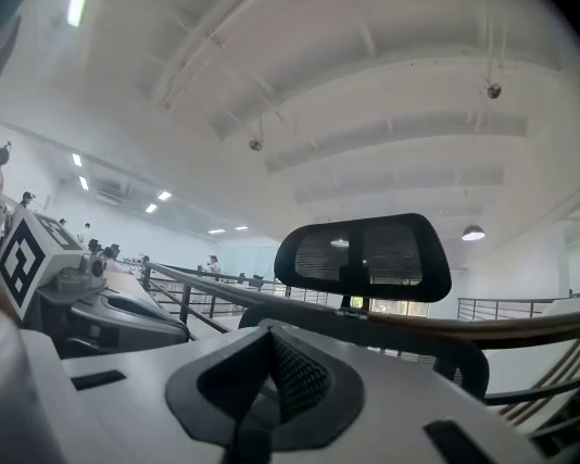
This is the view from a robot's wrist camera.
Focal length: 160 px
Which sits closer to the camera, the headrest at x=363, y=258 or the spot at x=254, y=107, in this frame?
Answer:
The headrest at x=363, y=258 is closer.
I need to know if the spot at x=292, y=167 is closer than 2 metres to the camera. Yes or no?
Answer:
No
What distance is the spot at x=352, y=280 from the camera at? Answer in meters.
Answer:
Somewhere near 0.33 metres.
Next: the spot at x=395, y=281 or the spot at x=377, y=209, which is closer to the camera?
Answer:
The spot at x=395, y=281 is the nearer one.
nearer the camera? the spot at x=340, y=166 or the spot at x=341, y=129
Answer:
Looks like the spot at x=341, y=129.
